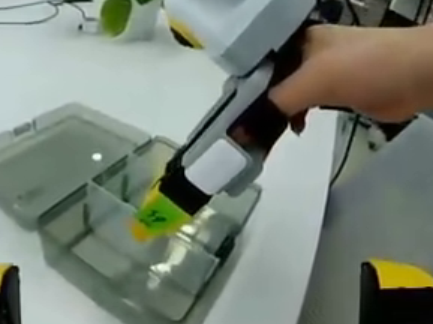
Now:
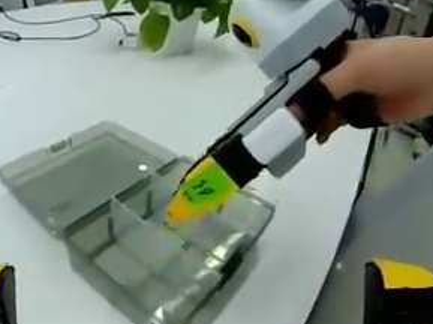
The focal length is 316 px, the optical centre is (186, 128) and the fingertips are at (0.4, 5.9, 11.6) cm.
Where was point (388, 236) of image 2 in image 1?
[372, 217]
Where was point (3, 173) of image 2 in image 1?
out of view
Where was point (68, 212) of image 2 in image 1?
[38, 199]
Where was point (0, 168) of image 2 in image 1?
out of view
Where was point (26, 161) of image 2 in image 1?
out of view
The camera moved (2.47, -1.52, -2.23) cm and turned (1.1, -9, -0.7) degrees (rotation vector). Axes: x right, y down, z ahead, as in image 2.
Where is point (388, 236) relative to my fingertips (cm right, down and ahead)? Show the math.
Same point in image 1: (372, 217)
Lens distortion: too large to triangulate
Estimated depth: about 26.5 cm
Right of the camera: about 21.0 cm
Down from the camera: about 11.2 cm
Offset = (right, down, depth) - fingertips = (21.0, 11.2, 26.5) - (0.4, 5.9, 11.6) = (20.6, 5.3, 14.9) cm
If I closed now, would that point be between the fingertips? no
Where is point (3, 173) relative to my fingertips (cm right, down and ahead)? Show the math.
Same point in image 1: out of view, so can't triangulate
Estimated depth: about 27.8 cm
Right of the camera: about -18.4 cm
Down from the camera: about 4.5 cm
Offset = (right, down, depth) - fingertips = (-18.4, 4.5, 27.8) - (0.4, 5.9, 11.6) = (-18.8, -1.4, 16.2) cm
If I closed now, would that point be between the fingertips? no
